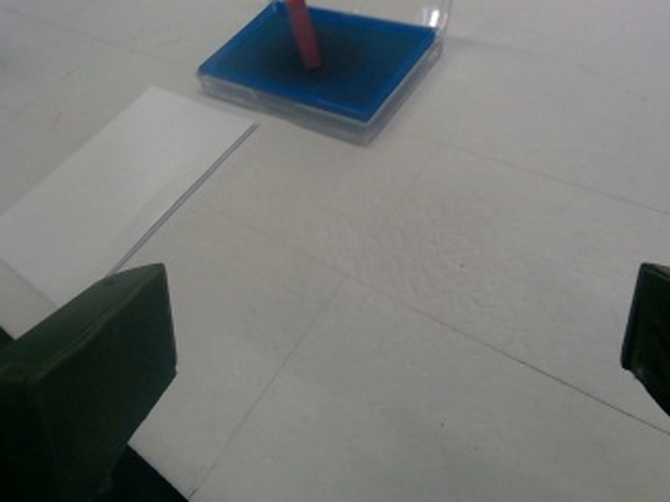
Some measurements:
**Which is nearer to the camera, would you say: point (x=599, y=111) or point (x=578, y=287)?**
Point (x=578, y=287).

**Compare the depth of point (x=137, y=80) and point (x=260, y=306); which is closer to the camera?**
Point (x=260, y=306).

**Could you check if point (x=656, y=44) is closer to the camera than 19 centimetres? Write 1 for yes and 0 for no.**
0

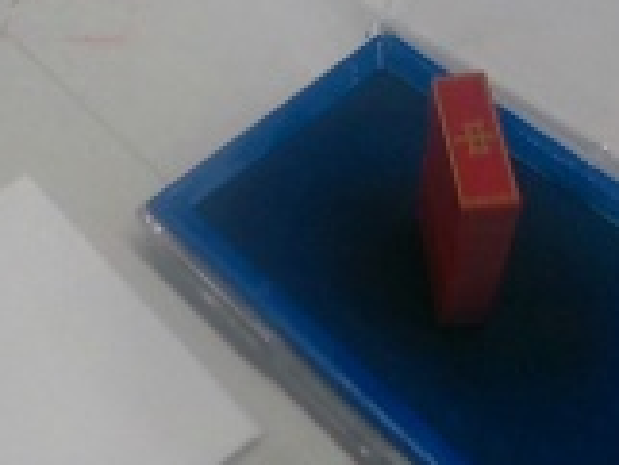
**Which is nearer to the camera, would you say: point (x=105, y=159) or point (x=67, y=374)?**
Point (x=67, y=374).

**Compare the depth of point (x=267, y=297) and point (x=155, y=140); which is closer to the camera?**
Point (x=267, y=297).

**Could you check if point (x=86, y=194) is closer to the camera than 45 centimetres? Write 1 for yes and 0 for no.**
1

